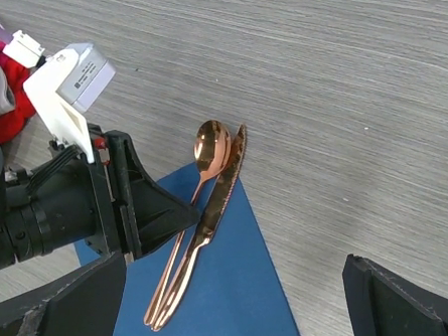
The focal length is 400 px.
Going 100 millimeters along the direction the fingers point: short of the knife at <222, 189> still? yes
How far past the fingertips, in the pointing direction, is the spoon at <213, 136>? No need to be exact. approximately 205 millimeters
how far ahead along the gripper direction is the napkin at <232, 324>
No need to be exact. approximately 77 millimeters
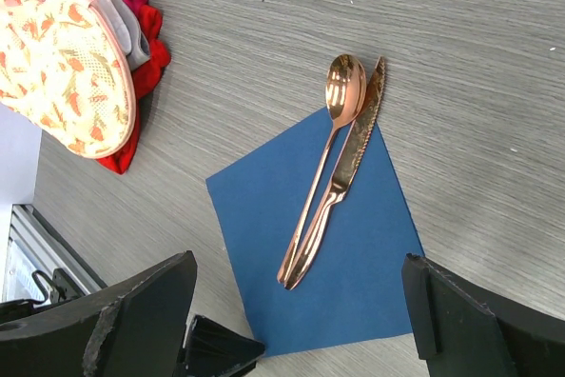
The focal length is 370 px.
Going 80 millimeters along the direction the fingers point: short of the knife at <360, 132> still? yes
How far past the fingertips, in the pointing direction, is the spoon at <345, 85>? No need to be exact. approximately 177 millimeters
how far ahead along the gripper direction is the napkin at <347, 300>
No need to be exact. approximately 72 millimeters
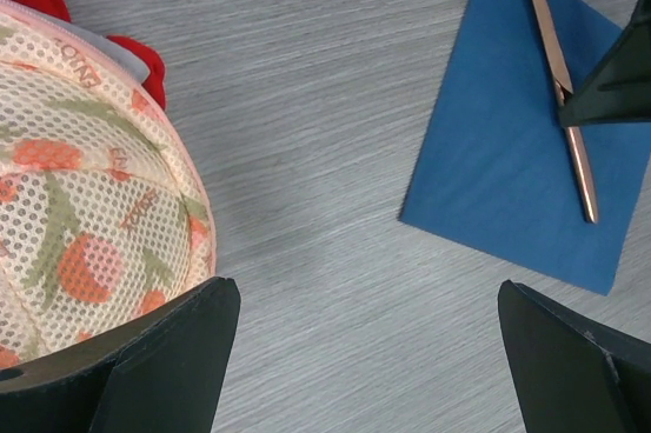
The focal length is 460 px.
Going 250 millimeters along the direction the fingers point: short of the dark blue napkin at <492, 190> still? no
